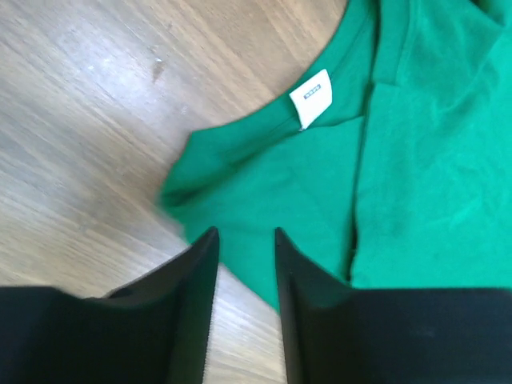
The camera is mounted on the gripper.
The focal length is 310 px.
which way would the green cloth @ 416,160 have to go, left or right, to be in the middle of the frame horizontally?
left
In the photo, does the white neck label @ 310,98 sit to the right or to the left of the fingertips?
right
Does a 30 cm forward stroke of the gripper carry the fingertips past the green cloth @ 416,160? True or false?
true
